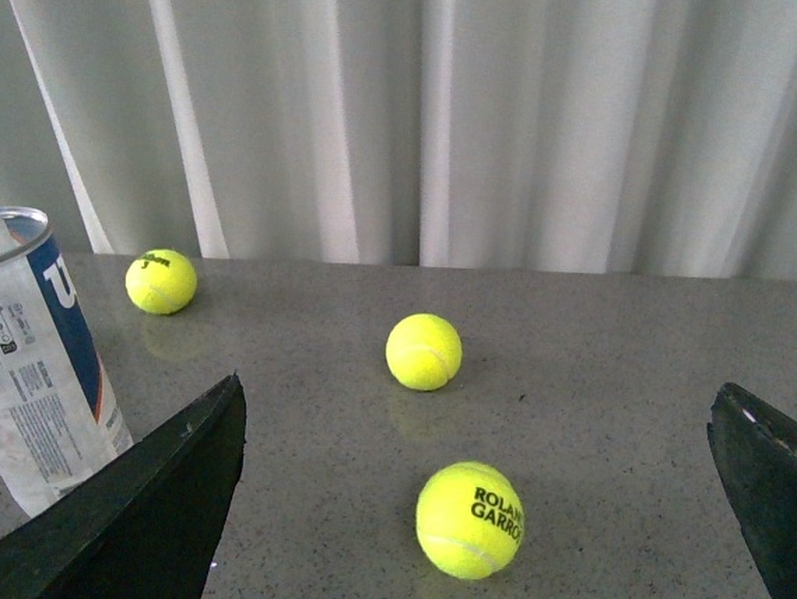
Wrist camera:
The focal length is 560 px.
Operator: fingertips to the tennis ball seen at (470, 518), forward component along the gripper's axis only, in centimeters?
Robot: approximately 13.5 centimeters
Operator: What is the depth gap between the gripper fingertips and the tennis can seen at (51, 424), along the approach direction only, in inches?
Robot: approximately 6.2 inches
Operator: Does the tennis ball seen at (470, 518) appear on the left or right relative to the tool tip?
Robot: right
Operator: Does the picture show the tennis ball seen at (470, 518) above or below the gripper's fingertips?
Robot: below
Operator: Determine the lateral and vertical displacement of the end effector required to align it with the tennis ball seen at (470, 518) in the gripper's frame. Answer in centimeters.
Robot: right: 2.0 centimeters, down: 22.2 centimeters
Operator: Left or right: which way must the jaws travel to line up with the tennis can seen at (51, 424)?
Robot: left
